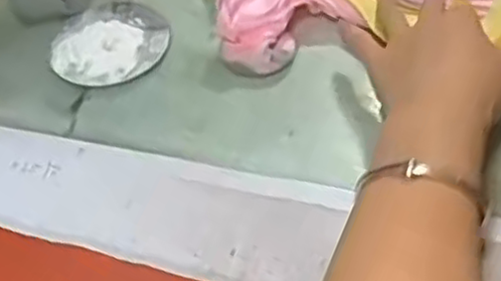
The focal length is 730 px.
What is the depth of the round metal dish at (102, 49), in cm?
51.9
